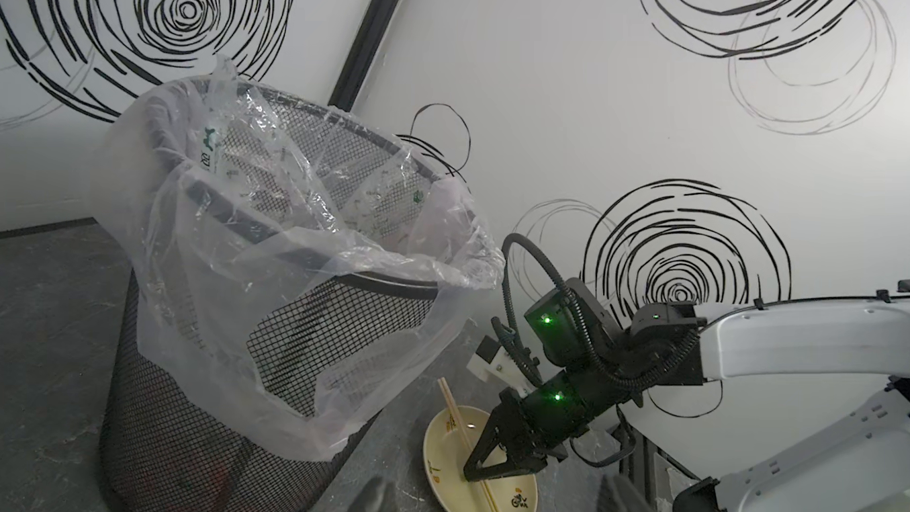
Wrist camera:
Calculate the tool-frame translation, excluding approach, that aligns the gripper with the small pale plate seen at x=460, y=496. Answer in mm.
36 mm to the left, 368 mm down

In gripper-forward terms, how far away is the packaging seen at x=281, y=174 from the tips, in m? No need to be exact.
0.29 m

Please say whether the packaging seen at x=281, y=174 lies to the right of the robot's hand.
no

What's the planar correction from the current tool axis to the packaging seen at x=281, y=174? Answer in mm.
174 mm to the left, 38 mm down

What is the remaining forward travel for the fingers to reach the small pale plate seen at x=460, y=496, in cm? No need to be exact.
25 cm

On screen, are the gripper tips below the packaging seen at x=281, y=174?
yes

